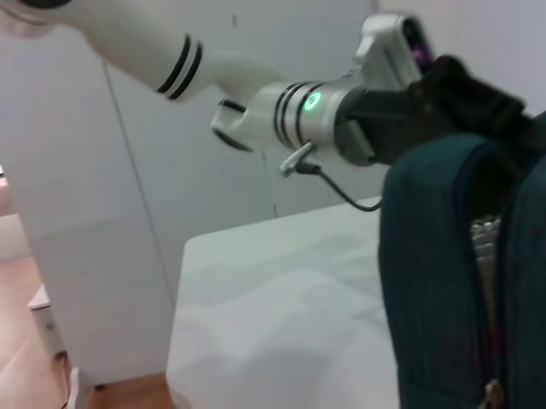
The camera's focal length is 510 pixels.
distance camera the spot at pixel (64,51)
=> 4.5ft
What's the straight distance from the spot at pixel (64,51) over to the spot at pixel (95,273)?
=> 2.1ft
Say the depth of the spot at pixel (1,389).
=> 6.5ft
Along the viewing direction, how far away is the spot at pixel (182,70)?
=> 1.4ft
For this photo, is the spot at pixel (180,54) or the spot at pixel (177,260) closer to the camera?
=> the spot at pixel (180,54)
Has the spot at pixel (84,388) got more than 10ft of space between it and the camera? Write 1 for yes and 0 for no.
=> 0
